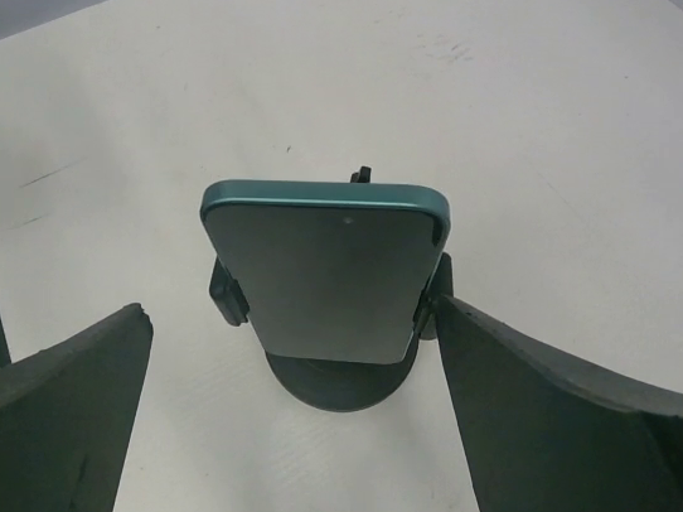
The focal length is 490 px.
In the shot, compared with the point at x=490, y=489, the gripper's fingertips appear higher.
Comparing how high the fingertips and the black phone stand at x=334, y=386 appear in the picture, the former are higher.
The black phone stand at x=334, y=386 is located 20 cm from the end effector's fingertips.
